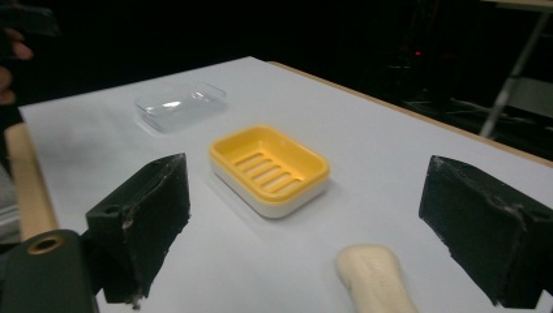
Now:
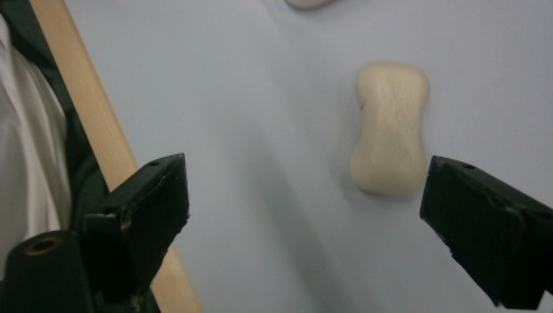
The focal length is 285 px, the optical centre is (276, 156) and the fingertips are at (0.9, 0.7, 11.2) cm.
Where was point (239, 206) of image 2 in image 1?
out of view
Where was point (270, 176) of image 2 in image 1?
out of view
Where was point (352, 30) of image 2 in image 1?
[321, 227]
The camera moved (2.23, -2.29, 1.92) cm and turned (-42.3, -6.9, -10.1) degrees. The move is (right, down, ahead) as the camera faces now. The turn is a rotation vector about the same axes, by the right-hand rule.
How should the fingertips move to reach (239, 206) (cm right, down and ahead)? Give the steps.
Same point in image 1: out of view, so can't triangulate
Depth ≈ 20.1 cm
Right of the camera = (x - centre x) * depth / focal length = (239 - 276) * 20.1 / 285 = -2.6 cm
Down from the camera = (y - centre y) * depth / focal length = (206 - 156) * 20.1 / 285 = 3.5 cm
Offset = (right, down, depth) - fingertips = (-2.6, 3.5, 20.1) - (0.9, 0.7, 11.2) = (-3.5, 2.8, 8.9) cm
Between the fingers? no
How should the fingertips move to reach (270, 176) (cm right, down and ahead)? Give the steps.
Same point in image 1: out of view, so can't triangulate
Depth ≈ 20.5 cm
Right of the camera = (x - centre x) * depth / focal length = (270 - 276) * 20.5 / 285 = -0.4 cm
Down from the camera = (y - centre y) * depth / focal length = (176 - 156) * 20.5 / 285 = 1.4 cm
Offset = (right, down, depth) - fingertips = (-0.4, 1.4, 20.5) - (0.9, 0.7, 11.2) = (-1.3, 0.7, 9.3) cm
Between the fingers? no
